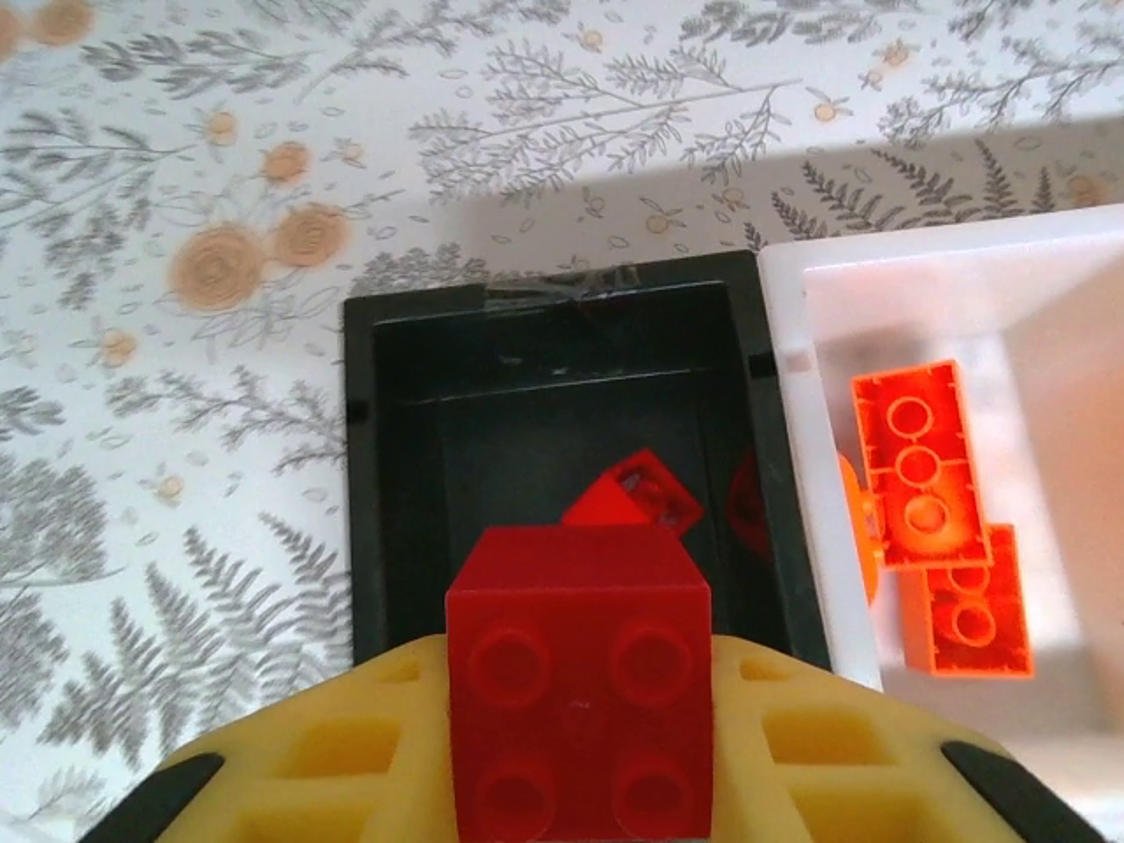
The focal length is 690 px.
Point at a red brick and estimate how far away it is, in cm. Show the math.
Position in the image: (580, 675)
Opposite edges: (451, 685), (708, 679)
Apparent size = √((708 − 451)² + (685 − 679)²) = 257 px
Real size ≈ 2.7 cm
Distance = focal length × real size ÷ apparent size = 690 × 2.7 ÷ 257 = 7.2 cm
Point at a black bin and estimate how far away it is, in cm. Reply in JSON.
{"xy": [378, 529], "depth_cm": 18.1}
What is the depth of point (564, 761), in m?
0.07
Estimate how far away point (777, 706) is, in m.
0.07
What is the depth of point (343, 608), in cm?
25.4
